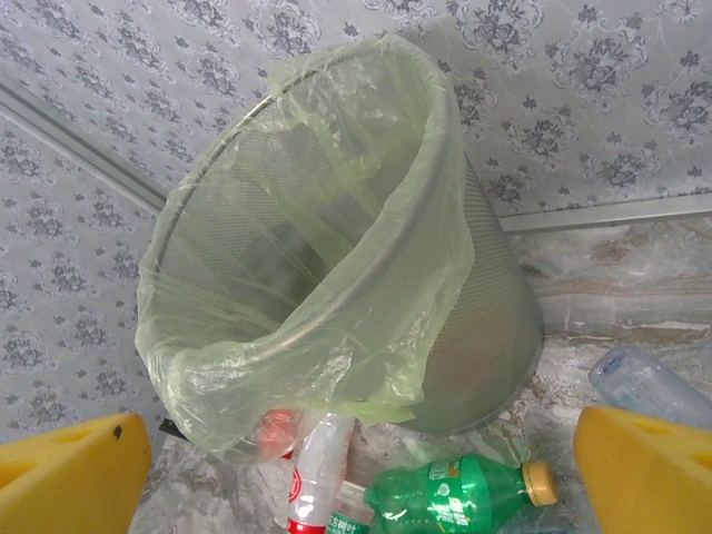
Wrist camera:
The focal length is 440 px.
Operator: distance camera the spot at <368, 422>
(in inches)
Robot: I'd say 11.7 inches.
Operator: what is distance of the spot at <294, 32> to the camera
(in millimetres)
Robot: Estimated at 393 millimetres.
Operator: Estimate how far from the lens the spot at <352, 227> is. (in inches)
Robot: About 19.2 inches.
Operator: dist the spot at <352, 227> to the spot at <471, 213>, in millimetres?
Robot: About 230 millimetres, straight-line.
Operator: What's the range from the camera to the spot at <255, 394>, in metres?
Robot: Roughly 0.225 metres from the viewpoint.
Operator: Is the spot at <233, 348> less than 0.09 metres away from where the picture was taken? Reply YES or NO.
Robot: NO.
